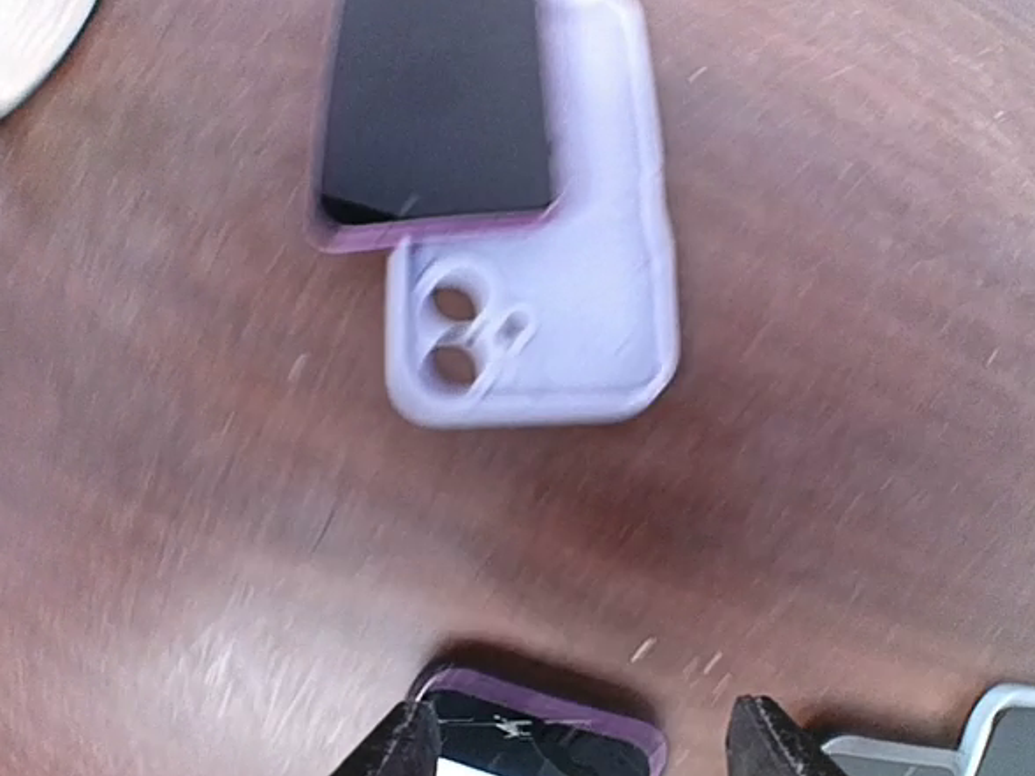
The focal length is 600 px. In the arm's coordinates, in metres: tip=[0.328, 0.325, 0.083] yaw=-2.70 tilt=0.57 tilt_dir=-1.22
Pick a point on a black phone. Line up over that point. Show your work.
Black phone: at (435, 118)
Going straight down, the gripper lands at: (567, 645)
Gap right in the picture ≈ -0.036 m
Gap up in the picture ≈ 0.148 m
Picture right, in the arm's axes = (cos(yaw), sin(yaw)) = (cos(-2.70), sin(-2.70)) = (-0.904, -0.427)
Picture up, in the arm's axes = (-sin(yaw), cos(yaw)) = (0.427, -0.904)
Move = gap right × picture right + gap up × picture up = -0.036 × (-0.904, -0.427) + 0.148 × (0.427, -0.904) = (0.096, -0.118) m
Goal = tip + move = (0.328, 0.325) + (0.096, -0.118) = (0.424, 0.207) m
Length of the move = √(0.096² + (-0.118)²) = 0.152 m
Already lined up (within 0.02 m)? 0.152 ≥ 0.02, so no
